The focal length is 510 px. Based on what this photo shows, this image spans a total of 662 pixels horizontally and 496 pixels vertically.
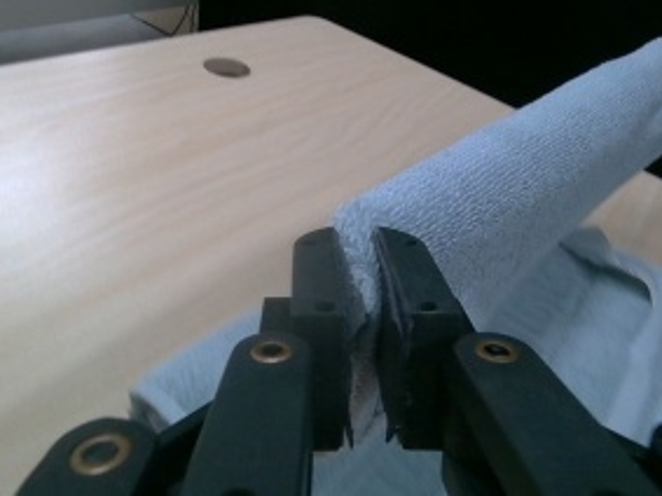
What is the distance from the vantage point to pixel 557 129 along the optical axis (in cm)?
19.5

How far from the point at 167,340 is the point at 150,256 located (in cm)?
6.4

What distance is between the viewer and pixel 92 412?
22.4cm

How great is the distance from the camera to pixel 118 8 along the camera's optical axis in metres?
1.66

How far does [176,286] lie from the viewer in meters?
0.29

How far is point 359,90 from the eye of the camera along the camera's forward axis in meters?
0.56

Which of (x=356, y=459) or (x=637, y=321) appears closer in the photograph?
(x=356, y=459)

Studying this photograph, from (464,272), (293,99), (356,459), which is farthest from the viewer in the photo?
(293,99)

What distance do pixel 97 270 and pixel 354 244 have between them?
214 millimetres

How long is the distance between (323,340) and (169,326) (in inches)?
8.26

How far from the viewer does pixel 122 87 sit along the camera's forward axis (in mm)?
444

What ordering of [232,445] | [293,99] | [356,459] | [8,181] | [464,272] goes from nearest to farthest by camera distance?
[232,445], [464,272], [356,459], [8,181], [293,99]

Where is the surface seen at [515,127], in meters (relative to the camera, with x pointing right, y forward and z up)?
(0.068, 0.190, 0.045)

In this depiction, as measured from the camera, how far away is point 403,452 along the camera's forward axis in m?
0.25

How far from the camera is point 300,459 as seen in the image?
0.171 ft

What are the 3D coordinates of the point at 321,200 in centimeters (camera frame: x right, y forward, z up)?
(-0.8, 38.7, 3.7)

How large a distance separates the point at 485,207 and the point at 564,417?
9.9 cm

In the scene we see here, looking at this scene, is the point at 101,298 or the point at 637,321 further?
the point at 637,321

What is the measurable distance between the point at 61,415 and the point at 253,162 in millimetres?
239

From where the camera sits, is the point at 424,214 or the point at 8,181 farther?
the point at 8,181

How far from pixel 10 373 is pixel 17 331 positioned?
25mm

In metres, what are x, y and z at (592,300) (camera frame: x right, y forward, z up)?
(0.186, 0.370, -0.037)

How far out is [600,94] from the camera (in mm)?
221
